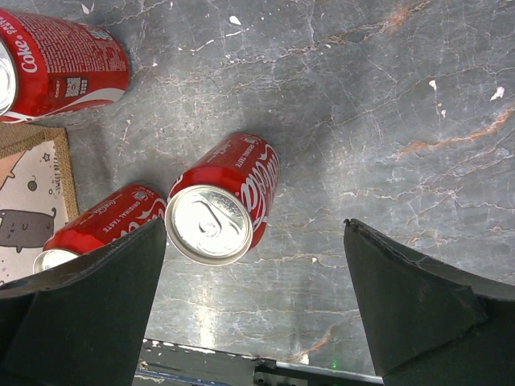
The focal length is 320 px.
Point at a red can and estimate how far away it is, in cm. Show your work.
Position in the image: (137, 204)
Edges: (44, 250), (159, 194)
Apparent span = sqrt((159 - 44)^2 + (250 - 194)^2) = 128 px
Real span ≈ 10.8 cm
Depth = focal length * real span / apparent span = 320 * 10.8 / 128 = 27.0 cm
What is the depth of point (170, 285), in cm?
36.1
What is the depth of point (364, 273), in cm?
11.9
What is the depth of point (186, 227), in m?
0.190
